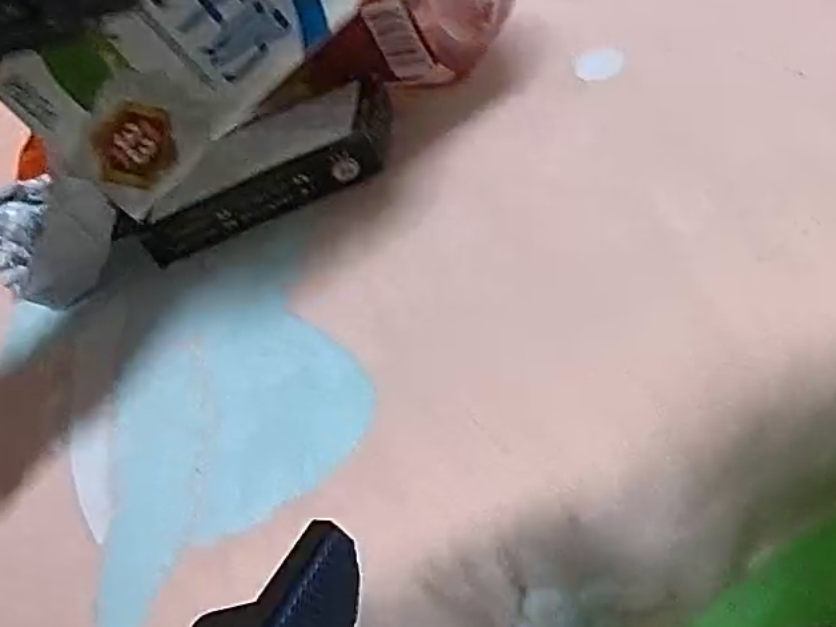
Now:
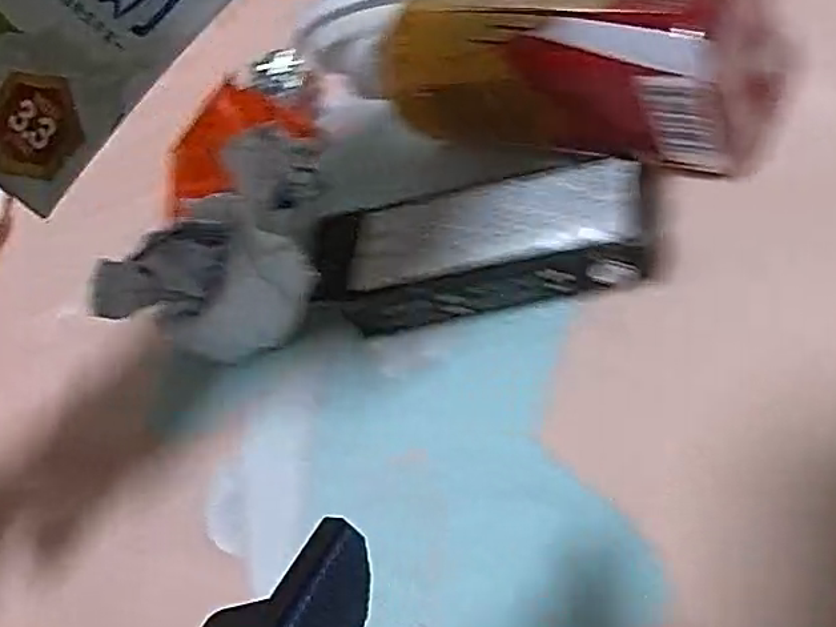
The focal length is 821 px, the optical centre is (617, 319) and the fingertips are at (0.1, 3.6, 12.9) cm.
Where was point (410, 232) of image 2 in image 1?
[192, 169]
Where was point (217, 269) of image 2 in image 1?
[41, 221]
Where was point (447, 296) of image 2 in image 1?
[220, 213]
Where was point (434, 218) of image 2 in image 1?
[211, 155]
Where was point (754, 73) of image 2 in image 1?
[473, 1]
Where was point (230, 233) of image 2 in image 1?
[49, 188]
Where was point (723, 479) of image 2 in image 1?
[454, 334]
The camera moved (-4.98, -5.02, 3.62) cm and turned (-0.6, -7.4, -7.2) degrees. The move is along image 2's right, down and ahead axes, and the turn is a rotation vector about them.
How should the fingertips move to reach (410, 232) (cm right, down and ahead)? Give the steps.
Match in image 1: (192, 169)
Lens distortion: too large to triangulate
Depth by eye ≈ 27.3 cm
Right of the camera ≈ -7.1 cm
Down from the camera ≈ -3.0 cm
From the fingertips = (right, down, depth) - fingertips = (-7.1, -3.0, 27.3) - (0.1, 3.6, 12.9) = (-7.2, -6.6, 14.4) cm
Would the fingertips close on that exact spot? no
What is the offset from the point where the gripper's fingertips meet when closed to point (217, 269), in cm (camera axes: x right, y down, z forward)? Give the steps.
Match in image 1: (41, 221)
Lens distortion: too large to triangulate
Depth by eye ≈ 25.2 cm
Right of the camera ≈ -13.4 cm
Down from the camera ≈ -1.7 cm
From the fingertips = (right, down, depth) - fingertips = (-13.4, -1.7, 25.2) - (0.1, 3.6, 12.9) = (-13.5, -5.3, 12.3) cm
Would the fingertips close on that exact spot? no
